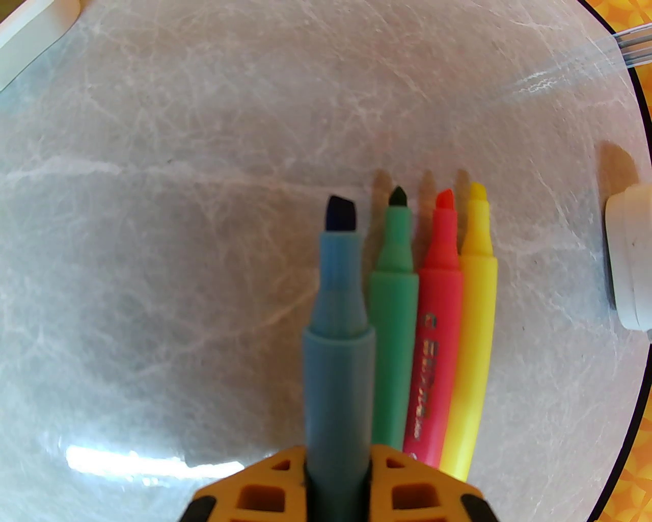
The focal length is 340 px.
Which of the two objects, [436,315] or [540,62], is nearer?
[436,315]

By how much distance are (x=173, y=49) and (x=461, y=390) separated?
0.15 meters

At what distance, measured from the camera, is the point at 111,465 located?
8.5cm

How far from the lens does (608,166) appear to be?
0.15 metres

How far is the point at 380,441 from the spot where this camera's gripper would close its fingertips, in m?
0.01

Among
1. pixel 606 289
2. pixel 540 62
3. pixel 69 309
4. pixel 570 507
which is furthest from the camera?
pixel 570 507

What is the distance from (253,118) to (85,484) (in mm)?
141

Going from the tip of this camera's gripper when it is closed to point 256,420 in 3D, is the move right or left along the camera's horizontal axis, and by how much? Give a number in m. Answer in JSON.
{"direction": "left", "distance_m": 0.025}

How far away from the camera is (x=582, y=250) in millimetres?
142

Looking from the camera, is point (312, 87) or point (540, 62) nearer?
point (312, 87)

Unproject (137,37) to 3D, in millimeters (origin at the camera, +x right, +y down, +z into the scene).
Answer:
(-65, -82, 76)

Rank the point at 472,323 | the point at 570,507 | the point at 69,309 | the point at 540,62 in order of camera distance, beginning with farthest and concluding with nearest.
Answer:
the point at 570,507
the point at 540,62
the point at 472,323
the point at 69,309

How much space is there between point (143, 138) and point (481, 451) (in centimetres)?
17.9

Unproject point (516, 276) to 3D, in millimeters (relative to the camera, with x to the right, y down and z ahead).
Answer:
(77, -2, 126)

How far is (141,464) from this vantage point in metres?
0.09

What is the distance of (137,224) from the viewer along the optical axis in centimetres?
8.5

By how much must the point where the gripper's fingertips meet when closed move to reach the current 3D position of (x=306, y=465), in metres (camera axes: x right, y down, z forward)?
(-0.008, -0.004, -0.016)

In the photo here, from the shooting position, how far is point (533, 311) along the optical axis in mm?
131

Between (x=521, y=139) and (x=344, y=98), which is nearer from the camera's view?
(x=344, y=98)

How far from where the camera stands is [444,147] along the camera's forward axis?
0.365 feet

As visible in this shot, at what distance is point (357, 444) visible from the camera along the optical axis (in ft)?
0.23

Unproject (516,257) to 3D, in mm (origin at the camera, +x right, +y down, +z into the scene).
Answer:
(77, -10, 125)

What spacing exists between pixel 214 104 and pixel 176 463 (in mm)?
114

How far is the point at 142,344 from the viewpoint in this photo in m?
0.09

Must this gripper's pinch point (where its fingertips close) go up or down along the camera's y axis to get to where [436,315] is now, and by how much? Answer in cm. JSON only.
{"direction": "up", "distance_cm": 3.8}

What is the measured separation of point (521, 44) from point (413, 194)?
0.12 m

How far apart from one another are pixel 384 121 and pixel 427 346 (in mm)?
74
